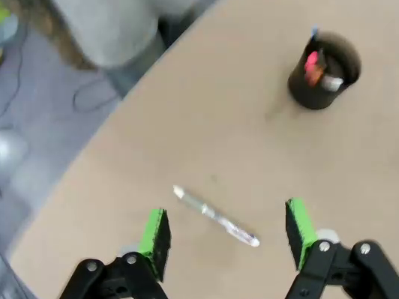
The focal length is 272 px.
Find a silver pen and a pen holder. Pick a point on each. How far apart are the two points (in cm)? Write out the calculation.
Silver pen: at (216, 216), depth ≈ 36.5 cm
Pen holder: at (325, 70), depth ≈ 31.5 cm
Offset across the image ≈ 23.7 cm
Depth offset = 36.5 - 31.5 = 5.0 cm
Straight-line distance = √(offset across the image² + depth offset²) = √(23.7² + 5.0²) = 24.2 cm
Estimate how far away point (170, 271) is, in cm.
35.7
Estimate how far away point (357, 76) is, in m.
0.321
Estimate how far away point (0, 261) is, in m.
1.156
